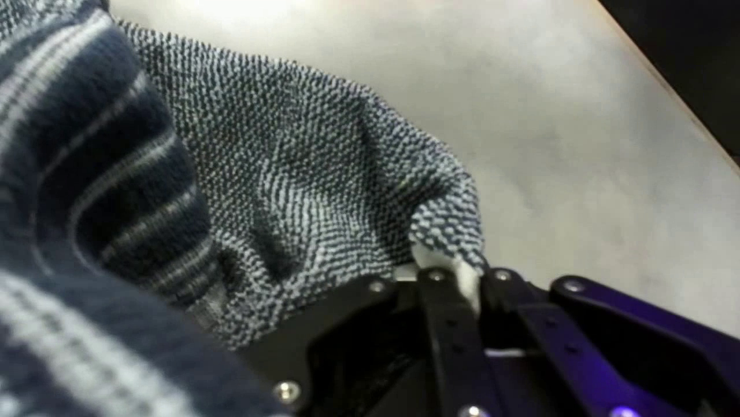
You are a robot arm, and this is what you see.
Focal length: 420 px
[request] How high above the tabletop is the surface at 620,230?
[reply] 0.0 centimetres.
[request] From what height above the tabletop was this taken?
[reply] 20.9 centimetres.
